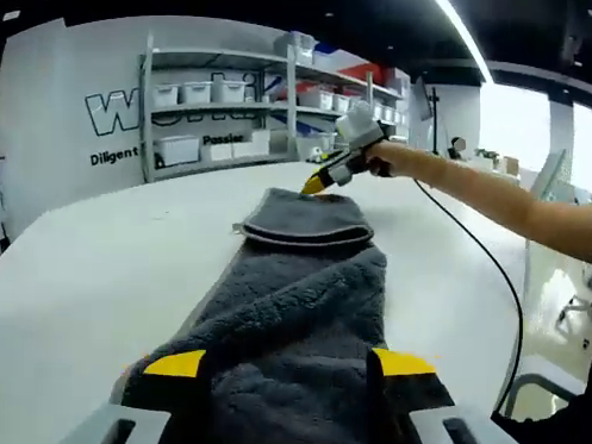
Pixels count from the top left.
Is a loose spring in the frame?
no

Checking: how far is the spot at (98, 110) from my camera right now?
1747 mm

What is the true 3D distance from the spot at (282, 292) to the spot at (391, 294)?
114 mm

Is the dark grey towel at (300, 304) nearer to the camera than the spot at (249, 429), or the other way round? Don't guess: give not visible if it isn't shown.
the spot at (249, 429)

